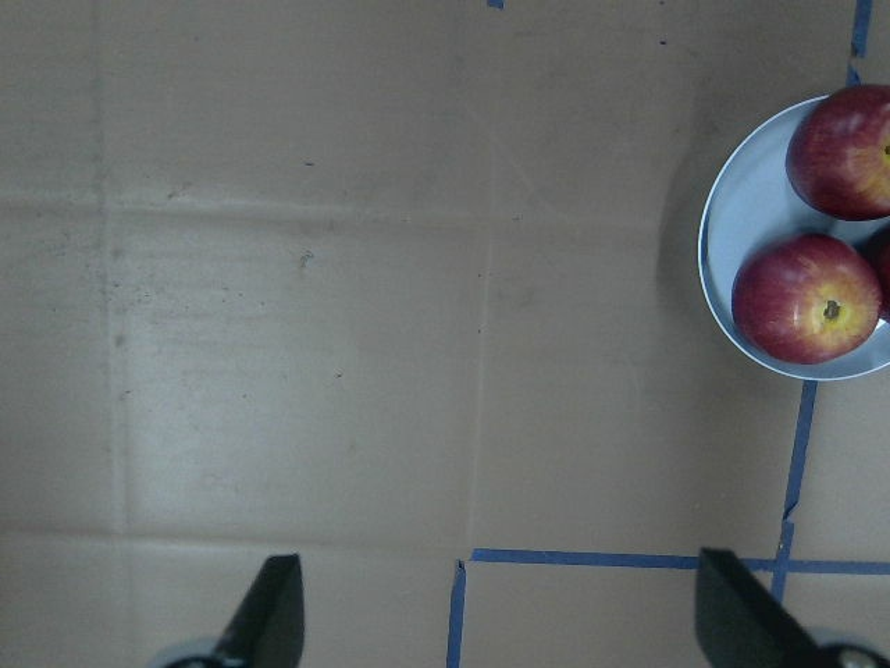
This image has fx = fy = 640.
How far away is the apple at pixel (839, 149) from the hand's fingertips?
roughly 32.8 centimeters
